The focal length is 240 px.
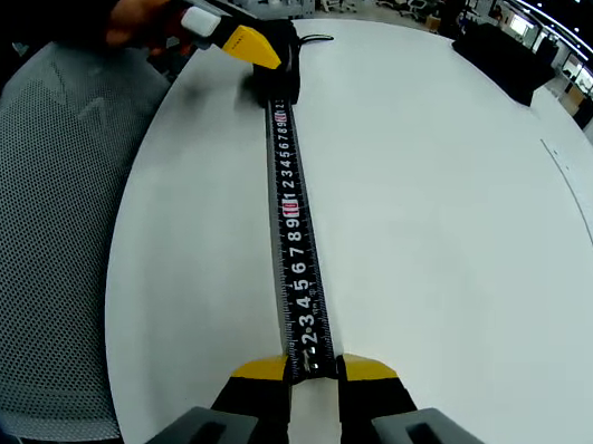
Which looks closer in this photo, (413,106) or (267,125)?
(267,125)

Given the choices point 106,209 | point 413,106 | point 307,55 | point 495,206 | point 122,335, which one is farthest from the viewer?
point 307,55

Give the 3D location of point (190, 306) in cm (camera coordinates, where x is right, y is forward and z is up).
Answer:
(-7.0, 13.6, -5.3)

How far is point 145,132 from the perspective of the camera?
25.0cm

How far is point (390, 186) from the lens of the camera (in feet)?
0.558

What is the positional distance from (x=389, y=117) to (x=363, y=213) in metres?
0.121

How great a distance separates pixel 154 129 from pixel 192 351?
0.240m

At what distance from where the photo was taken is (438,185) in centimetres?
16.9

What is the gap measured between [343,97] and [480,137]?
6.59 inches

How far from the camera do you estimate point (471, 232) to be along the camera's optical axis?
0.149 m

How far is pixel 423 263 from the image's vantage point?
141 mm

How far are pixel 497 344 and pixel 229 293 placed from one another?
0.196 meters

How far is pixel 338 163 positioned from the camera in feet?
0.596

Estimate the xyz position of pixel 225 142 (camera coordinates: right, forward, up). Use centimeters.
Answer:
(-6.5, 20.1, 7.4)

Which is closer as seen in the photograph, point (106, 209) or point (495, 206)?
point (495, 206)

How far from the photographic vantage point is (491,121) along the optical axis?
0.221 metres

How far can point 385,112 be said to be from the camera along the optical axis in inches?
8.43

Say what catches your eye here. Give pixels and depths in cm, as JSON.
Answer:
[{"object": "case", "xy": [281, 77], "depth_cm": 19.2}, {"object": "blade", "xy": [295, 240], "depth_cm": 14.2}]
